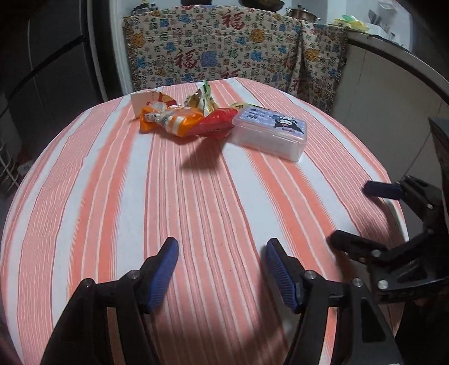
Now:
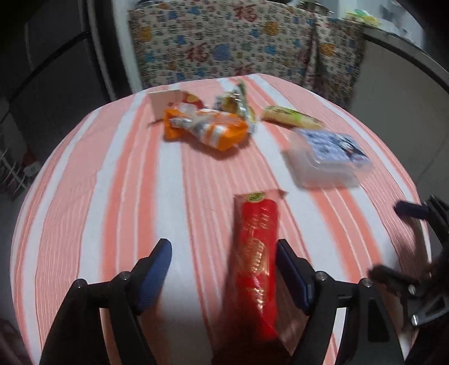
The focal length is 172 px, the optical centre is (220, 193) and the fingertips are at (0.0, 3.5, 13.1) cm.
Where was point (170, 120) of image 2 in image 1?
[144, 115]
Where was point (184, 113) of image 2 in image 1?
[156, 109]
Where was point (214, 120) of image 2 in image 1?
[176, 113]
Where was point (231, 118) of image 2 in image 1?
[189, 110]
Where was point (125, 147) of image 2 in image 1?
[108, 138]
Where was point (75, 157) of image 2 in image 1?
[67, 147]
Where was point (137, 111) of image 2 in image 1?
[123, 110]
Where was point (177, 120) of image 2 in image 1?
[150, 115]
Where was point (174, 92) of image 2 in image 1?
[151, 92]
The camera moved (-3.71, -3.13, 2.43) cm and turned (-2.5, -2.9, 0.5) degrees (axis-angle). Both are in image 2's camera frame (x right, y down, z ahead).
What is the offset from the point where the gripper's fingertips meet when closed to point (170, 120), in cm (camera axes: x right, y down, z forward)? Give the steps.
In image 1: (144, 115)
Lens distortion: too large to triangulate
Depth by eye ≈ 17.7 cm
Right of the camera ≈ -5.7 cm
Down from the camera ≈ -8.3 cm
From the fingertips = (right, down, depth) - fingertips = (-5.7, -8.3, 17.7) - (0.0, 3.5, 13.1) = (-5.7, -11.8, 4.6) cm
Between the fingers? no
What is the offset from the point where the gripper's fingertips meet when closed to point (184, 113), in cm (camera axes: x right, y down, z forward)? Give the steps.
In image 1: (156, 109)
Lens distortion: too large to triangulate
Depth by eye ≈ 17.2 cm
Right of the camera ≈ -4.0 cm
Down from the camera ≈ -8.9 cm
From the fingertips = (right, down, depth) - fingertips = (-4.0, -8.9, 17.2) - (0.0, 3.5, 13.1) = (-4.0, -12.4, 4.1) cm
Between the fingers? no
